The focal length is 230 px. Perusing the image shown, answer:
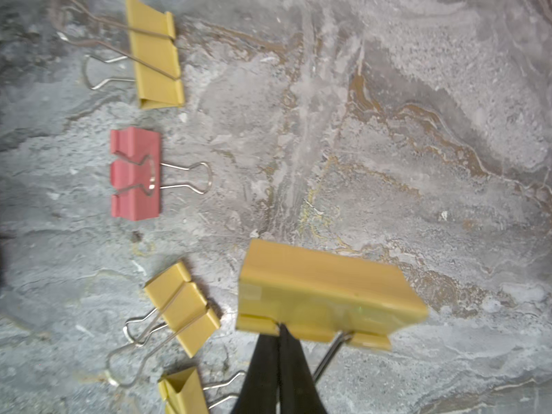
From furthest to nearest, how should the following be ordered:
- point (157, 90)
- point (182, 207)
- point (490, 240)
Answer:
point (490, 240)
point (182, 207)
point (157, 90)

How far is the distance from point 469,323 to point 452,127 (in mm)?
146

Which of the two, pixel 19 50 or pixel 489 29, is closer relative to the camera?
pixel 19 50

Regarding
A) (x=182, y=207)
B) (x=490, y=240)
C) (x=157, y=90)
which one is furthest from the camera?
(x=490, y=240)

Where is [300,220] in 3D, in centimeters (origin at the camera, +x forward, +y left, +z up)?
(16.7, -1.7, -0.9)

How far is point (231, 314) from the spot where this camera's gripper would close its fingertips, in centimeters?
8.4

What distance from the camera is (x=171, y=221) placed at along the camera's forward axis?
0.159 m

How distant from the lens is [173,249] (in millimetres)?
161

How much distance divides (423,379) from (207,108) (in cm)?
25.5

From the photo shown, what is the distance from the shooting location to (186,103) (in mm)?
153

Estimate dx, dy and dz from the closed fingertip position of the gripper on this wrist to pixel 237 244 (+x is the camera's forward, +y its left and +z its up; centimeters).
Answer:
(6.9, 3.0, 2.5)

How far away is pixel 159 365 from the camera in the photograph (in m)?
0.168

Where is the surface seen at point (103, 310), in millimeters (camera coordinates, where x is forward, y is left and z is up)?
(161, 118, -66)

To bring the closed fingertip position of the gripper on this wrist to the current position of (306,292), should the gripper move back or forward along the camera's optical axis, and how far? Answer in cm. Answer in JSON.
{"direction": "back", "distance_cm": 2.9}

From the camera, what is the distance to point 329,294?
0.066m

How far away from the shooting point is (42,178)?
150 millimetres

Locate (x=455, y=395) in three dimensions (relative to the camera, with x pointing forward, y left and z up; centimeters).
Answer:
(18.9, -14.8, -14.5)

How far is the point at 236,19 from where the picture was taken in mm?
151

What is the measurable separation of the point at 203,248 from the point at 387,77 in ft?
0.568

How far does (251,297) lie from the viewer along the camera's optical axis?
0.073 m

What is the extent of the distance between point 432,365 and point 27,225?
0.309 meters

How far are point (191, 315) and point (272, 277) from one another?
0.364 ft

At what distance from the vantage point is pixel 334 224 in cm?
16.9

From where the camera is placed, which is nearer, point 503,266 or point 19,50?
point 19,50

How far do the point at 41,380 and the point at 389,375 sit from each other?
252mm

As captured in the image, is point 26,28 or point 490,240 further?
point 490,240

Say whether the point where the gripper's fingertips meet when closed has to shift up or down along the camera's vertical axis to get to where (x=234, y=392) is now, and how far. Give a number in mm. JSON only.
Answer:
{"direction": "down", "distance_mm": 80}
